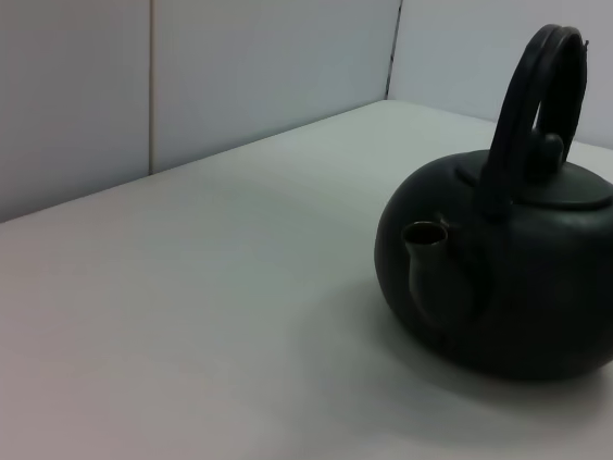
which is nearer, the spot at pixel (248, 352) or the spot at pixel (589, 119)
=> the spot at pixel (248, 352)
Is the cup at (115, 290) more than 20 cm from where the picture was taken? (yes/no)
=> I don't see the cup anywhere in the frame.
Can you estimate how far the spot at pixel (364, 427) is from the teapot at (525, 276)?
=> 9.1 cm
Where along the depth axis is the spot at pixel (479, 119), counting from the camera?
=> 78.1 cm
